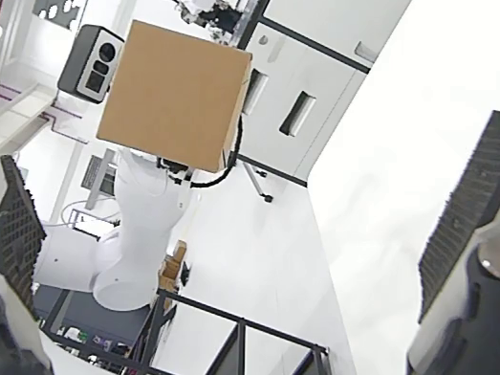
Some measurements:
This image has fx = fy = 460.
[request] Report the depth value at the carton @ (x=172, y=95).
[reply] Estimated at 289 millimetres.
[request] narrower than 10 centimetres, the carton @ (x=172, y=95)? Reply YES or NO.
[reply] YES.
